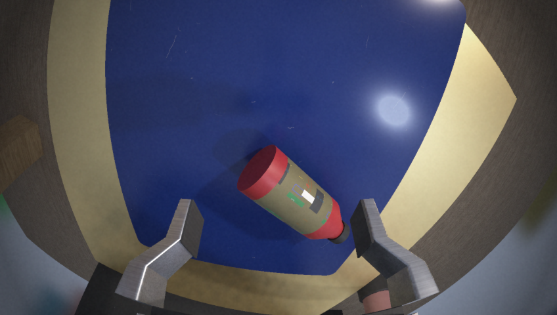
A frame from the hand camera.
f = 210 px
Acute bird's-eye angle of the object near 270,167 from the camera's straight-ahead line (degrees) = 42
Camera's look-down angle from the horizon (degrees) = 59
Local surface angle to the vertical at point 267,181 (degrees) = 69
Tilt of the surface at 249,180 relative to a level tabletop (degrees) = 90
